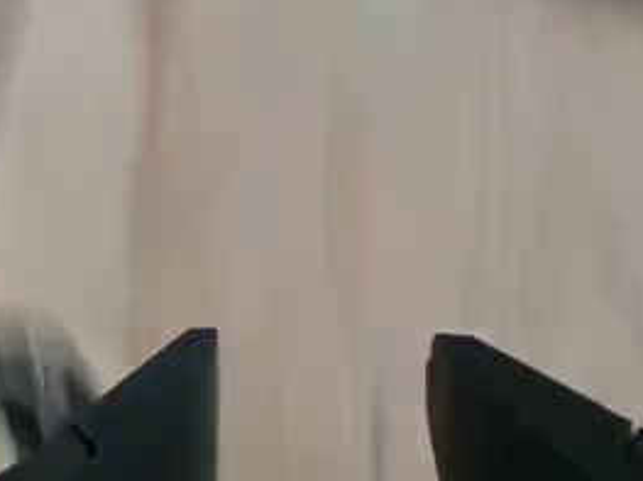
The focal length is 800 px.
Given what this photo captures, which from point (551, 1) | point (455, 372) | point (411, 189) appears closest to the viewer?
point (455, 372)

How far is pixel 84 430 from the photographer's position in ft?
0.24

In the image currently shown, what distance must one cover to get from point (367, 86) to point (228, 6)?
0.05 m

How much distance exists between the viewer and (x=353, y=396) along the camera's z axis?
0.18 metres

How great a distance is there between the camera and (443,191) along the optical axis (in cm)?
19.8

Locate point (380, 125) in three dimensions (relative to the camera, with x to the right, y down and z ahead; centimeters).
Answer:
(1.5, -3.0, 20.8)

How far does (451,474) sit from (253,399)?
87 mm

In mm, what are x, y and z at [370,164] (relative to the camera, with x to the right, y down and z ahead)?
(12, -19, 203)

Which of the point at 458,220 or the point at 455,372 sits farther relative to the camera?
the point at 458,220

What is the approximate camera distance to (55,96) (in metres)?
0.22

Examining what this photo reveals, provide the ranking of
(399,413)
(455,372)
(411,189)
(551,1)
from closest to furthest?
(455,372), (399,413), (411,189), (551,1)

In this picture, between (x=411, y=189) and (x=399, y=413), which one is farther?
(x=411, y=189)

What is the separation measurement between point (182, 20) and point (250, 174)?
0.191ft

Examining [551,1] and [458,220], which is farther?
[551,1]

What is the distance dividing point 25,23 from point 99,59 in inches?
1.21

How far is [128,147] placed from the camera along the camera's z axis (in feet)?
0.69

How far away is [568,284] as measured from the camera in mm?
186

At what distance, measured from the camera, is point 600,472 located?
0.07 meters

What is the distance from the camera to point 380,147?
0.20 m

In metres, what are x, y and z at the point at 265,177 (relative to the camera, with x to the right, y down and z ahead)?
(-0.015, -0.016, 0.203)

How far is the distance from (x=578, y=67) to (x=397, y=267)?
7.4cm

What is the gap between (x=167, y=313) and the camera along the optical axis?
0.619 ft

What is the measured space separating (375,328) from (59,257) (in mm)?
82
